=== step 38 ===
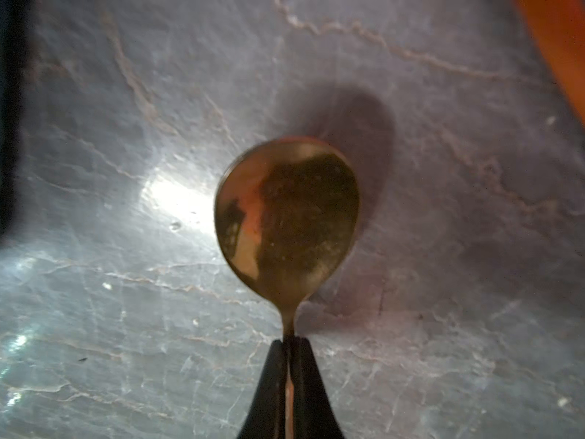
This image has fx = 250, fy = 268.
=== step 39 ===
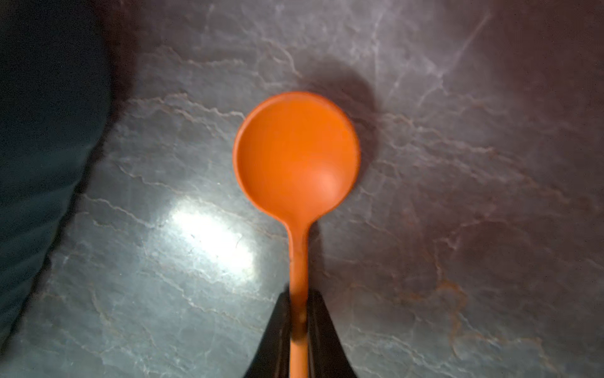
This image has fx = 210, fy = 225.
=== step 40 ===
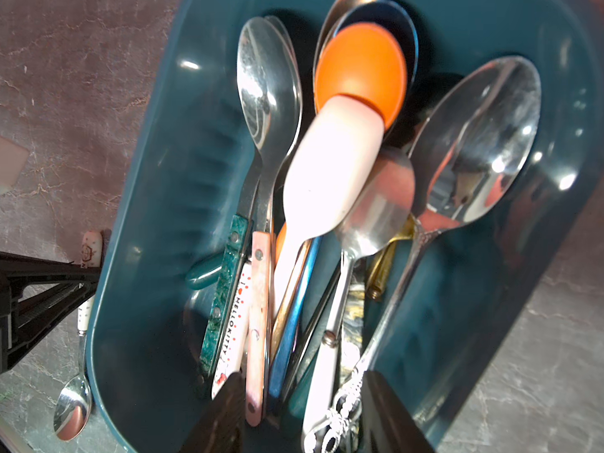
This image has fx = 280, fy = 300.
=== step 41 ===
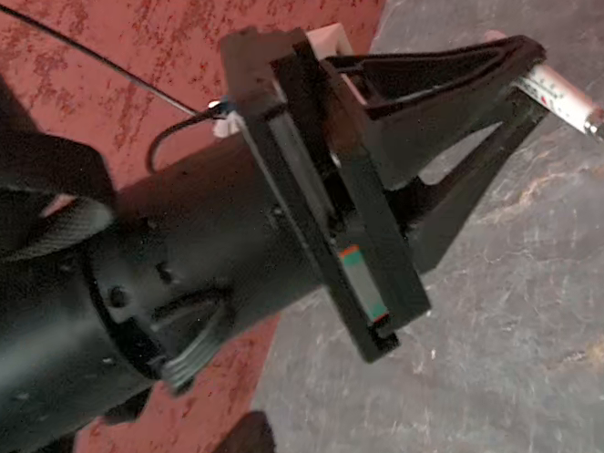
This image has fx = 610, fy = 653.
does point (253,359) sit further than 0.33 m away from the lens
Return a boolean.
true
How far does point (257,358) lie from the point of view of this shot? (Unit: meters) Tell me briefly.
Looks like 0.749 m.
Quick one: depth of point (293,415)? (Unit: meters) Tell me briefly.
Looks like 0.600 m.
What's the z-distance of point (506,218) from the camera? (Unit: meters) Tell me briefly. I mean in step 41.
Maybe 0.409 m.
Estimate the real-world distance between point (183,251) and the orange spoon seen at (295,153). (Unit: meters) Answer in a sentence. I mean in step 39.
That's roughly 0.065 m.
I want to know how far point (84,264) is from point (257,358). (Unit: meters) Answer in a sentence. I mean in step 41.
It comes to 0.569 m.
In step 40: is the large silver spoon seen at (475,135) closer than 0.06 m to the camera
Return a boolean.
false
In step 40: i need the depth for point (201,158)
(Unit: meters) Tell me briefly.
Approximately 0.165 m.
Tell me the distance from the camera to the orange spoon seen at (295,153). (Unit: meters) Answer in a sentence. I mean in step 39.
It's about 0.075 m away.
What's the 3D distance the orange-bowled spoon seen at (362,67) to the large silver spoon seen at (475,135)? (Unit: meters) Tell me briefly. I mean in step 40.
About 0.052 m apart.
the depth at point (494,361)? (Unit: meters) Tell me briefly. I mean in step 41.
Around 0.389 m.
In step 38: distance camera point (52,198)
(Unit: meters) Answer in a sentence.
It's 0.085 m away.
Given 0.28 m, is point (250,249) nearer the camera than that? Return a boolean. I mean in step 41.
true
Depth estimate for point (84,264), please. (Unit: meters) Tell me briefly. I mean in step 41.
Maybe 0.194 m.
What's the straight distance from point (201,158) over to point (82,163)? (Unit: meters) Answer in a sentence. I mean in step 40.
My estimate is 0.151 m.
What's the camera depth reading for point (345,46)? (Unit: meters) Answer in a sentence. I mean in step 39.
That's 0.071 m.
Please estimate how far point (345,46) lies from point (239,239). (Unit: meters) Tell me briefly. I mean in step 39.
~0.079 m
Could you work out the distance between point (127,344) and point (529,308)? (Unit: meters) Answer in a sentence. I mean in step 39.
That's roughly 0.190 m.
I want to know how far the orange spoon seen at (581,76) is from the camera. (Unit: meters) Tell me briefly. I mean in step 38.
0.058 m, roughly.
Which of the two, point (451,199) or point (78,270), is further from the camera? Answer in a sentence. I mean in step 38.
I think point (78,270).
